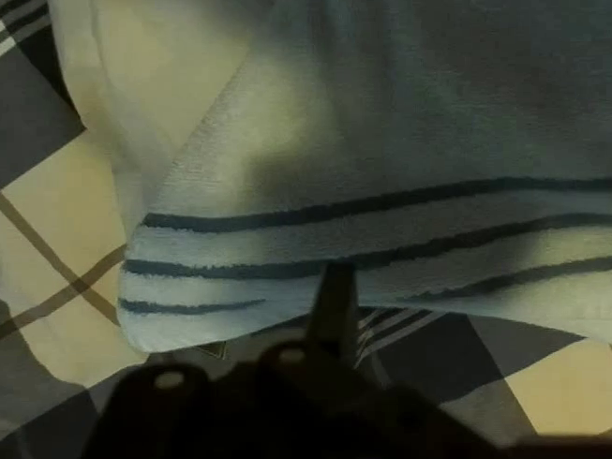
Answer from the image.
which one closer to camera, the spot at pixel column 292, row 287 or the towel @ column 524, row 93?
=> towel @ column 524, row 93
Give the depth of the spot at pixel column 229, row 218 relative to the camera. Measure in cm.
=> 33.0
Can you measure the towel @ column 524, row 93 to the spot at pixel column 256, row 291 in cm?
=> 15.4
